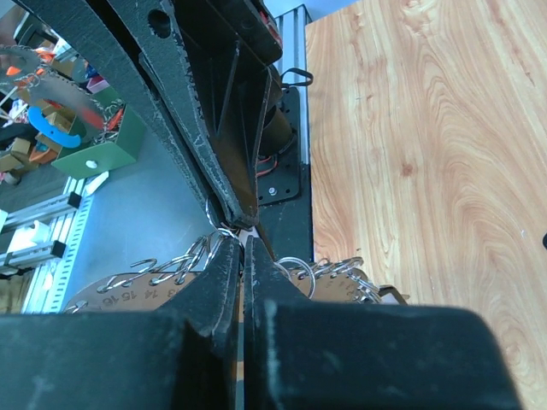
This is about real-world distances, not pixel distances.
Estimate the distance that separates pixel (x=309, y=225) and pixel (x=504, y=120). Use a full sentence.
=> Pixel (x=309, y=225) and pixel (x=504, y=120) sit about 23cm from each other.
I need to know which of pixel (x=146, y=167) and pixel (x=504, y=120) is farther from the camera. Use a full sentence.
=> Given pixel (x=146, y=167) and pixel (x=504, y=120), the farther one from the lens is pixel (x=146, y=167).
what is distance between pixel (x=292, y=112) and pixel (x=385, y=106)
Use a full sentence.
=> The Euclidean distance from pixel (x=292, y=112) to pixel (x=385, y=106) measures 13cm.
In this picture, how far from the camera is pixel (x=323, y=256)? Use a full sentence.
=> The z-distance from the camera to pixel (x=323, y=256) is 43cm.
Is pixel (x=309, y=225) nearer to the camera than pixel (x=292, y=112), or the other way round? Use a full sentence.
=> Of pixel (x=292, y=112) and pixel (x=309, y=225), nearest the camera position is pixel (x=309, y=225).
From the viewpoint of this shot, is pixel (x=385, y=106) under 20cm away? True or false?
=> False.
